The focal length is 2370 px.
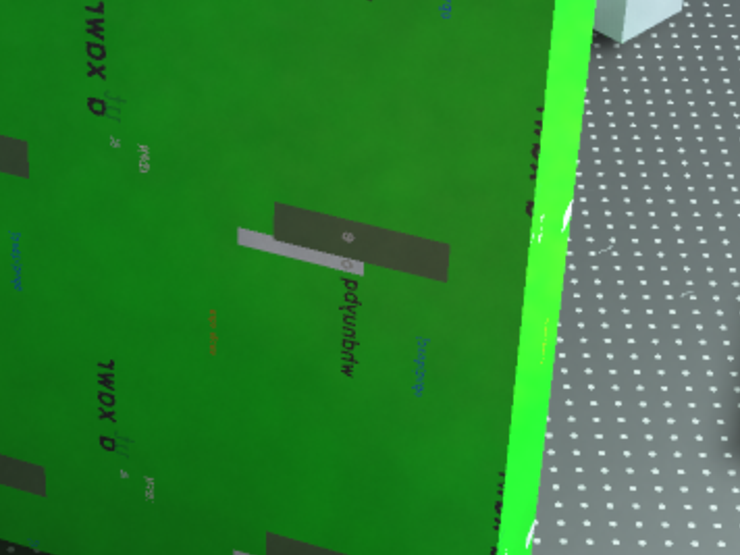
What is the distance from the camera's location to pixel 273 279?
26.53 inches

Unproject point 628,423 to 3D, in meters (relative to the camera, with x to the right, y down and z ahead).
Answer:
(0.090, 0.051, 0.842)

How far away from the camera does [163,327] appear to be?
69.9 cm

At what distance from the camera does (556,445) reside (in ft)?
2.73

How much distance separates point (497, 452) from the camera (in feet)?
2.24

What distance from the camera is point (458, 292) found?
65.4cm

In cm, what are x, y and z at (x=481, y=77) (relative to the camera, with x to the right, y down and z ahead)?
(2.8, -5.1, 61.0)

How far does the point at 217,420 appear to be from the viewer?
714mm

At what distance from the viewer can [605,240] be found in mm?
925

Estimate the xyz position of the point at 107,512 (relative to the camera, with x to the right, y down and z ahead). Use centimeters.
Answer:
(-8.4, 7.5, 75.5)

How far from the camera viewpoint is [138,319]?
2.299 ft

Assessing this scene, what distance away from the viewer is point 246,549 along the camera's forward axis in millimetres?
743
